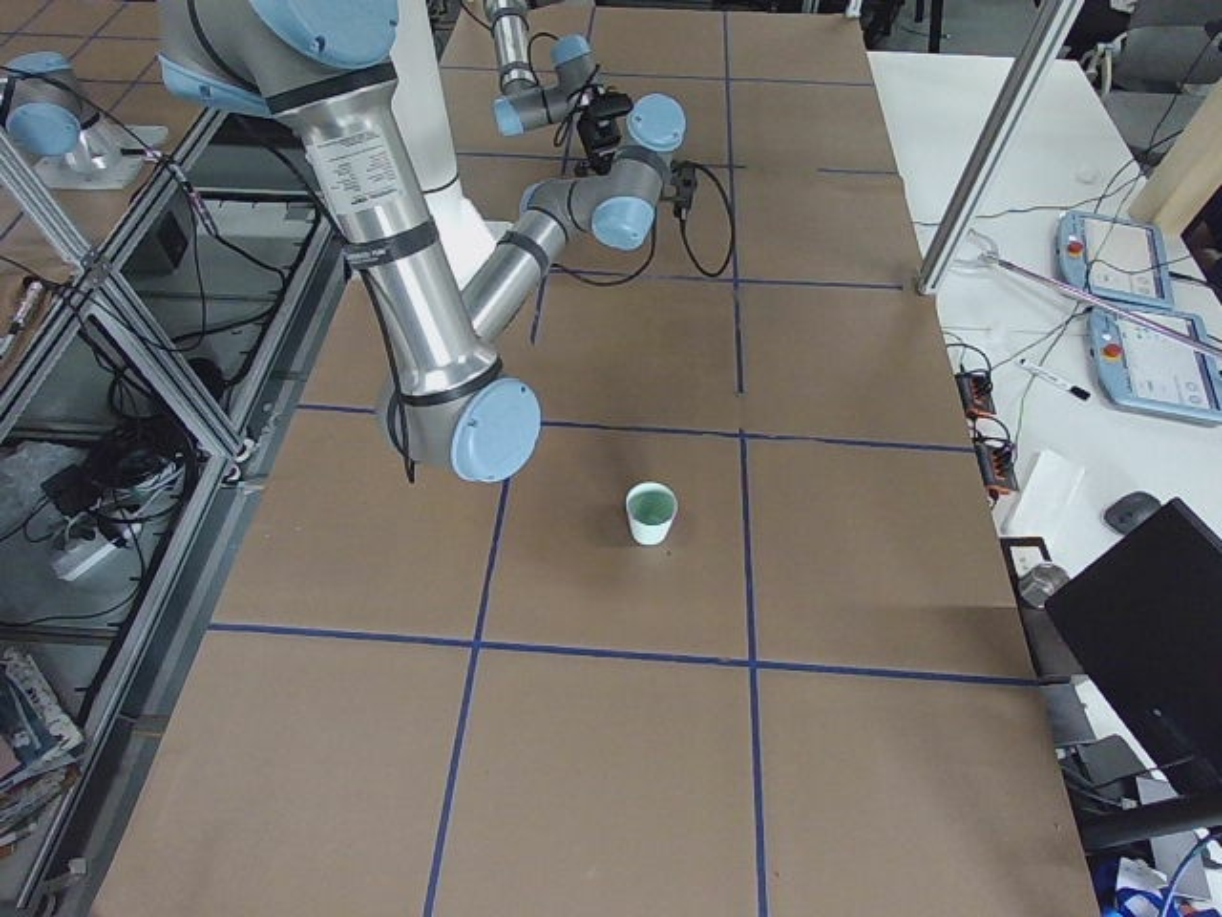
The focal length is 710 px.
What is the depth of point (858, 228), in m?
1.57
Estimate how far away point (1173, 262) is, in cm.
165.8
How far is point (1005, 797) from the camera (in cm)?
90.9
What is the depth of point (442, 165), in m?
1.25
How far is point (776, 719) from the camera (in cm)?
96.4
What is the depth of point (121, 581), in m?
1.86
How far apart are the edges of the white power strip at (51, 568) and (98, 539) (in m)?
0.13
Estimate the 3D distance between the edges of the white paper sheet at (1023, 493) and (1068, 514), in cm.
8.4
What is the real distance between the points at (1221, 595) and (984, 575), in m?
0.36
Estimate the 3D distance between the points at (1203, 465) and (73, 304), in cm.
228.5
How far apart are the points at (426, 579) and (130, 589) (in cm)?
125.0
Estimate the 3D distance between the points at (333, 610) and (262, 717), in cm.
16.6
